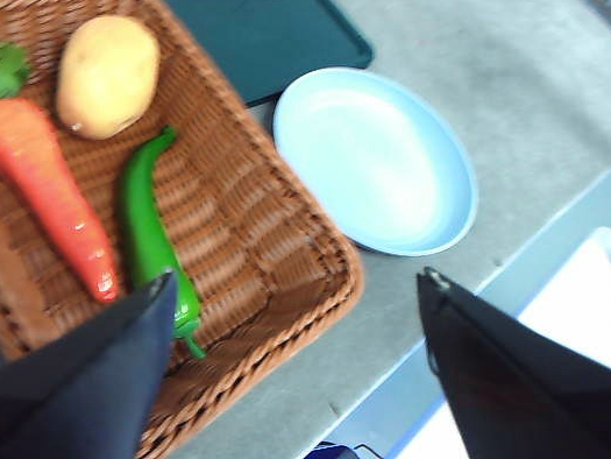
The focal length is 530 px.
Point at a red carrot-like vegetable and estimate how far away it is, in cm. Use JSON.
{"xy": [44, 192], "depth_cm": 30.0}
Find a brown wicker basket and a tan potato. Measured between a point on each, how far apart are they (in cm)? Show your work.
Brown wicker basket: at (257, 251), depth ≈ 36.3 cm
Tan potato: at (107, 75), depth ≈ 33.4 cm
Offset in the image plane ≈ 14.7 cm
Depth offset = 36.3 − 33.4 = 2.9 cm
Straight-line distance = √(offset in the image plane² + depth offset²) = √(14.7² + 2.9²) = 15.0 cm
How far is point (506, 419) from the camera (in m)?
0.089
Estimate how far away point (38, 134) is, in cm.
31.3
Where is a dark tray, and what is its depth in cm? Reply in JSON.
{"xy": [250, 22], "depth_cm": 53.3}
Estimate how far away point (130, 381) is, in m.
0.101
